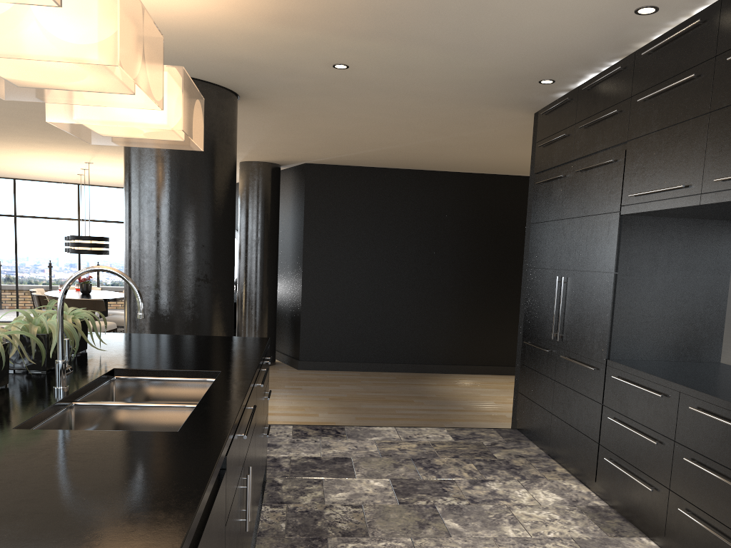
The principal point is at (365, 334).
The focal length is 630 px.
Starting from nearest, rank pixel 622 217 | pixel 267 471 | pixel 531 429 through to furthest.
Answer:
1. pixel 622 217
2. pixel 267 471
3. pixel 531 429

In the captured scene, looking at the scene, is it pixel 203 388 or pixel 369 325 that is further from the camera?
pixel 369 325

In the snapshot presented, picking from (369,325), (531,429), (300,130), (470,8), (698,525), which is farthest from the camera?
(369,325)

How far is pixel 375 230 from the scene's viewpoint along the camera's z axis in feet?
27.5

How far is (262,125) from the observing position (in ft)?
19.5

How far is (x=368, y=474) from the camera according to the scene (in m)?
3.90

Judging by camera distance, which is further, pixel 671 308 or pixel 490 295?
pixel 490 295

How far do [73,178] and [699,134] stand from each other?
11072 mm

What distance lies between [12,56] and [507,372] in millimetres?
7771

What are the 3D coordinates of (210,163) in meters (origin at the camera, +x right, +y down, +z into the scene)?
(-1.12, -1.24, 4.56)

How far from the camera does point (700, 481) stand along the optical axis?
2.74m

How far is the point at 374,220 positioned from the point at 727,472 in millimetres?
6308

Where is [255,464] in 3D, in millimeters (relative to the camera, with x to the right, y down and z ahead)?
(-474, 562, 2711)

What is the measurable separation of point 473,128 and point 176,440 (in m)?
4.76

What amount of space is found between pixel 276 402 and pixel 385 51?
394cm

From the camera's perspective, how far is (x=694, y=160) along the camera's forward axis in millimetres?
2851

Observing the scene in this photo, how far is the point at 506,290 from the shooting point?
8.66 metres

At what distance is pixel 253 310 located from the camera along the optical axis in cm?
849

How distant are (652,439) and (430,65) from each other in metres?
2.51

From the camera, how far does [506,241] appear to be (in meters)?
8.57

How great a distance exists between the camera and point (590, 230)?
3.88 metres

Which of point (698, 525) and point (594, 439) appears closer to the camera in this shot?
point (698, 525)

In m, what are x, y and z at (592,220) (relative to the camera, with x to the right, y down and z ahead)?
(1.39, -0.69, 3.85)
